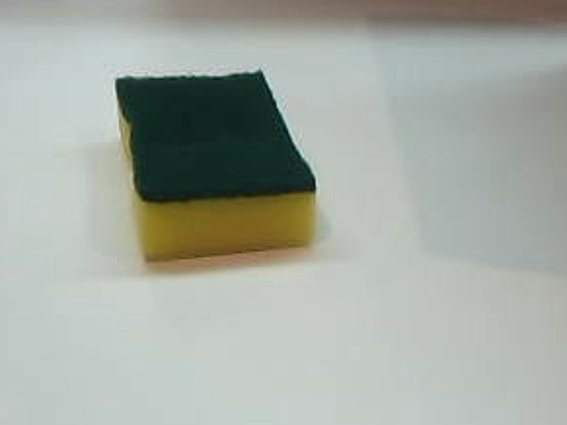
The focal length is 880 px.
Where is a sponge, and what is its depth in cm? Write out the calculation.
Pixel: (223, 180)
Edge pixels: (133, 170), (298, 153)
Apparent size = √((298 - 133)² + (170 - 153)²) = 166 px
Physical size ≈ 6.7 cm
Distance from the camera = focal length · physical size / apparent size = 880 · 6.7 / 166 = 35.5 cm
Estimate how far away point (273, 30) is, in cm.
53.3
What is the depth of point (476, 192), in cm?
39.9
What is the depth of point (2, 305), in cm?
32.1
